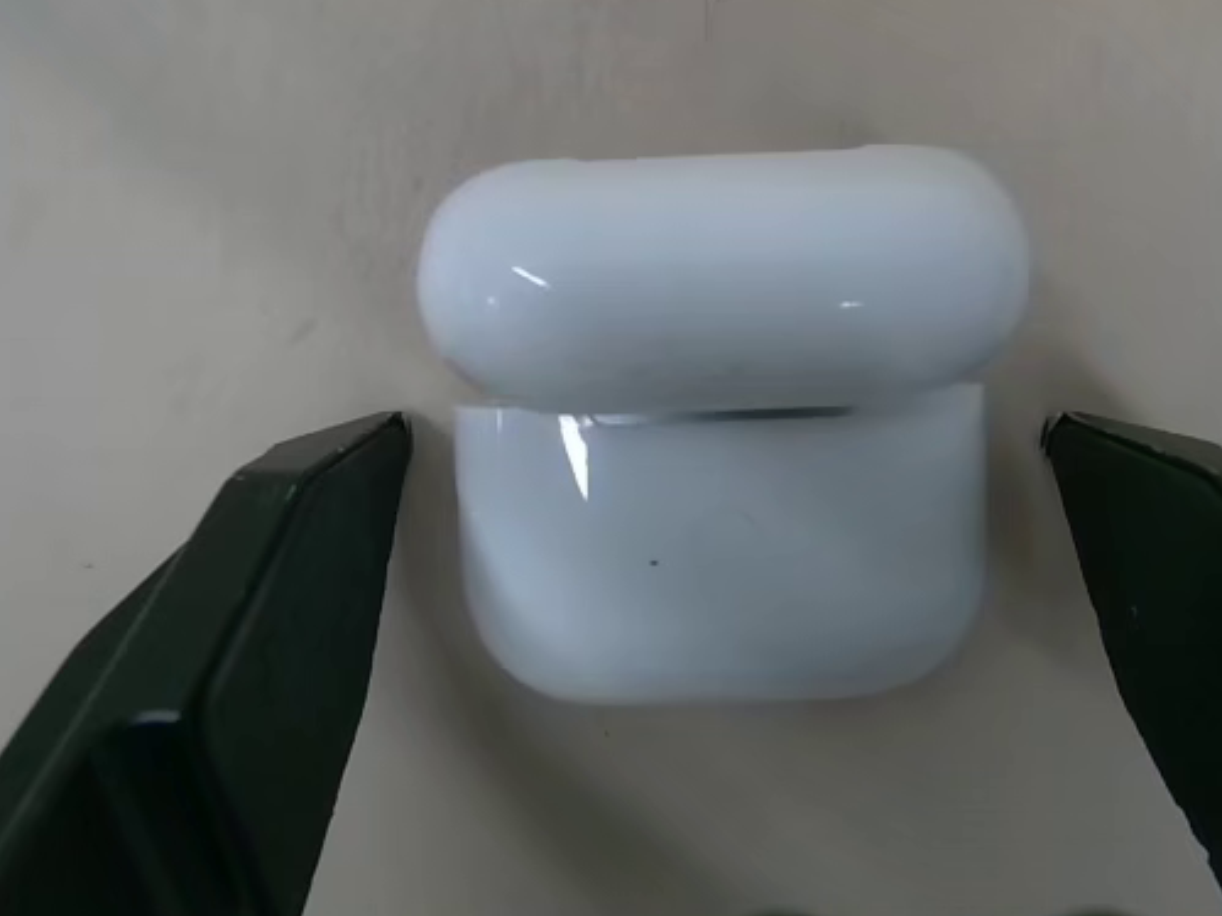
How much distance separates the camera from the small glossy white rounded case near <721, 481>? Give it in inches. 3.3 inches.
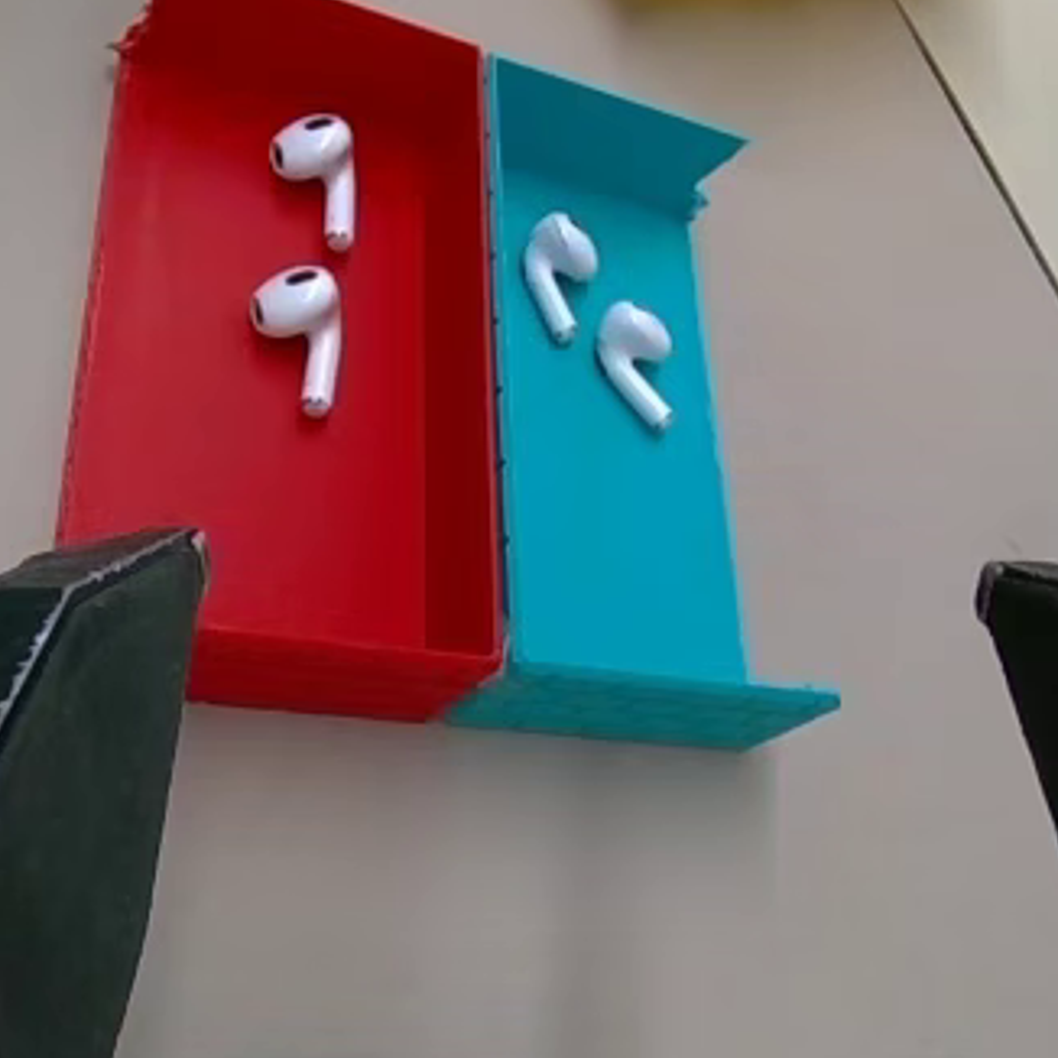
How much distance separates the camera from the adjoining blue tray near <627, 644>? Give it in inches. 10.7 inches.
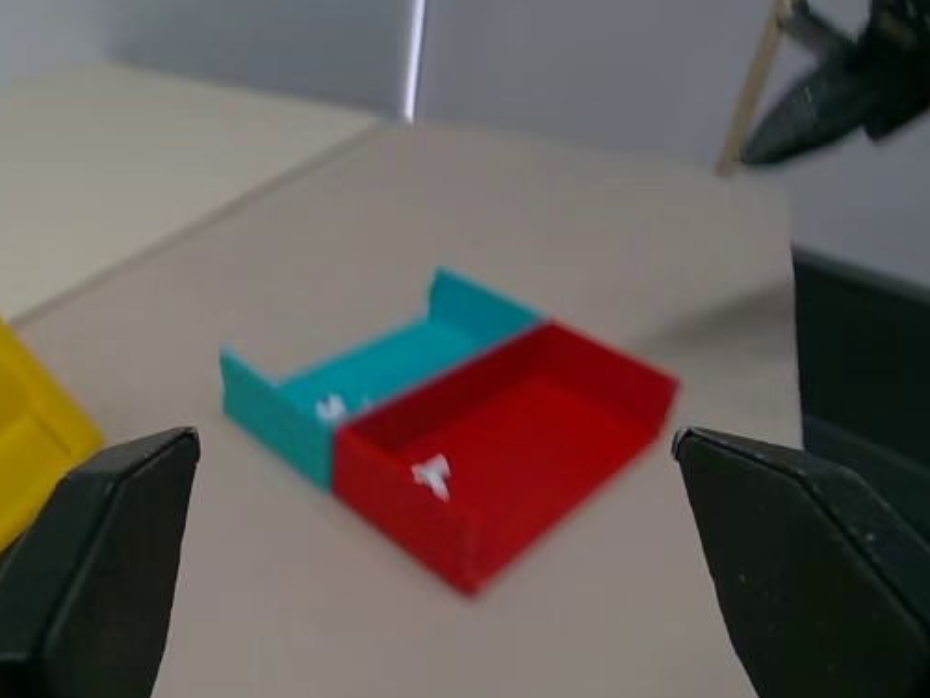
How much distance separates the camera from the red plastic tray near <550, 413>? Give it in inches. 13.2 inches.
